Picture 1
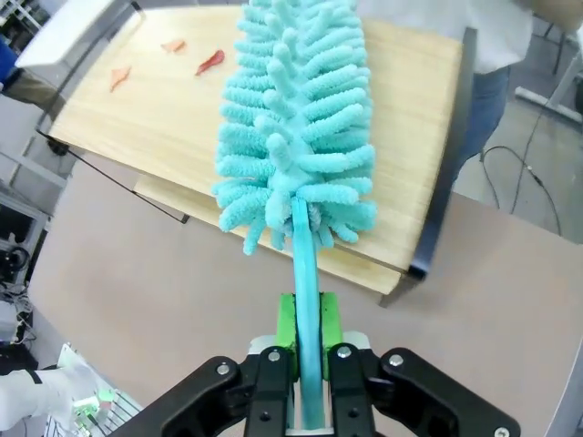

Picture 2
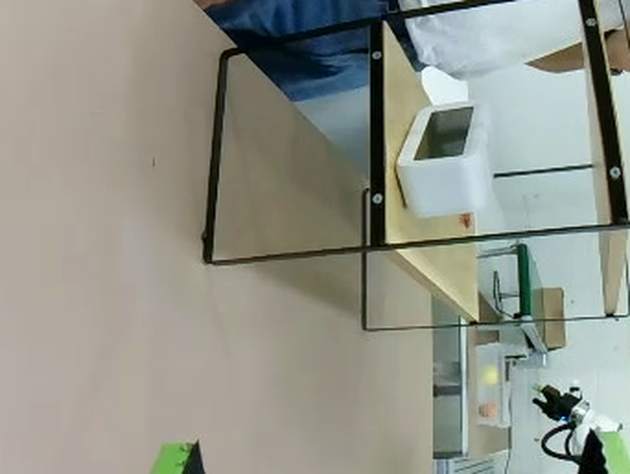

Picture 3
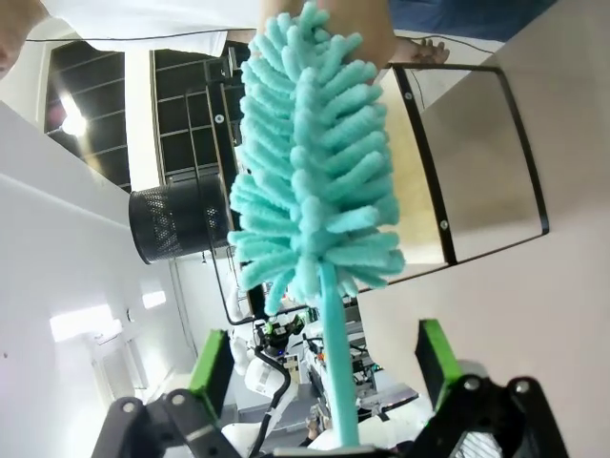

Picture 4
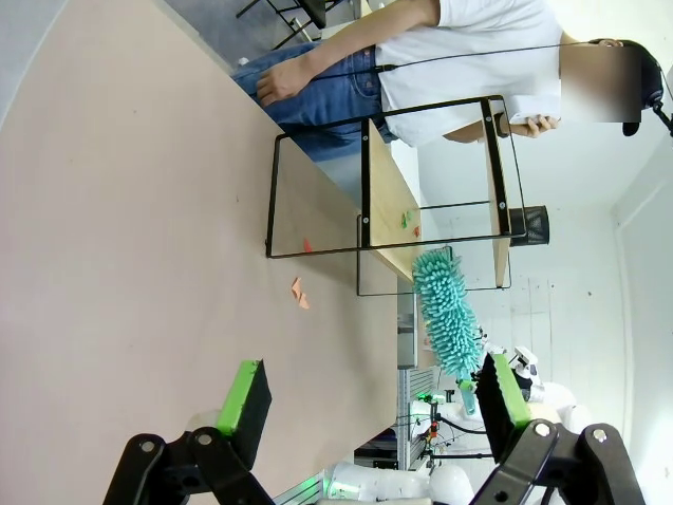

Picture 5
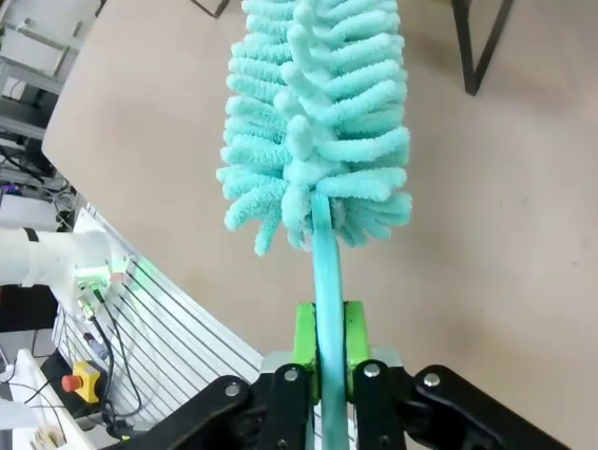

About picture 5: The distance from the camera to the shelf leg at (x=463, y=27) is 0.238 m.
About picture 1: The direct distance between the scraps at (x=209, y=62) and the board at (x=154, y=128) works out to 0.078 m.
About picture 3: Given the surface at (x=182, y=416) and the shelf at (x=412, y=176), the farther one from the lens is the shelf at (x=412, y=176).
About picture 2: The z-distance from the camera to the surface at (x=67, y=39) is 0.419 m.
